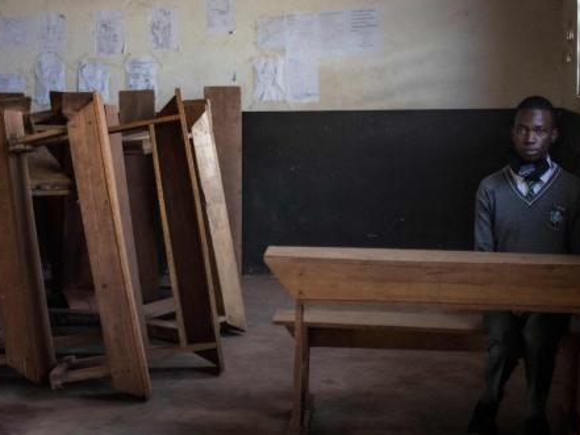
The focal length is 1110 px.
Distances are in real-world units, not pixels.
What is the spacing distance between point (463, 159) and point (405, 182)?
0.45m

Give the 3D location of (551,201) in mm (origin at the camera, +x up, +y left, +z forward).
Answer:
(64, -1081, 4679)

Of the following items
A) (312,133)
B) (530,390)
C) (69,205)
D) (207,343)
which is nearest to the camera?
(530,390)

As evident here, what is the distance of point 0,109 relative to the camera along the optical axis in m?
5.44

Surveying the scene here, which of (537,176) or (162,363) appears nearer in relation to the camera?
(537,176)

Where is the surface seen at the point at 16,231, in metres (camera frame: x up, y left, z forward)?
(-0.07, 1.33, 5.34)

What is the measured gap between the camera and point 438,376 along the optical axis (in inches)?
226

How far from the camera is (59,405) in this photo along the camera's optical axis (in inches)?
203

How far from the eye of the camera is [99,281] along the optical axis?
5212 mm

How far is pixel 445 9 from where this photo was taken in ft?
26.8

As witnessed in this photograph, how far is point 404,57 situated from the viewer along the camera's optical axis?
825 cm

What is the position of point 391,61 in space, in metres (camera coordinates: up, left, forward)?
(1.15, -0.74, 8.26)

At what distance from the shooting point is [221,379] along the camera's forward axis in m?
5.71

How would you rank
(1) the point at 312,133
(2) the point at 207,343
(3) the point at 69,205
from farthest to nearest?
(1) the point at 312,133 → (3) the point at 69,205 → (2) the point at 207,343

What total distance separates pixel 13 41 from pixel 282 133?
222cm

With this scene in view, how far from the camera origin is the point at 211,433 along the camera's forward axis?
4.79 meters

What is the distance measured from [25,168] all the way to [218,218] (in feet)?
5.30

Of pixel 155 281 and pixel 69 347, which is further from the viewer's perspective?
pixel 155 281

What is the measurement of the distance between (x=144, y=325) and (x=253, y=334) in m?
1.35

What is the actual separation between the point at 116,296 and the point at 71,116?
89 centimetres

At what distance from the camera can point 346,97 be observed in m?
8.36

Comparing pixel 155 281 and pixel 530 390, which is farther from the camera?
pixel 155 281

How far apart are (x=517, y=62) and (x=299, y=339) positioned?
4.15 m
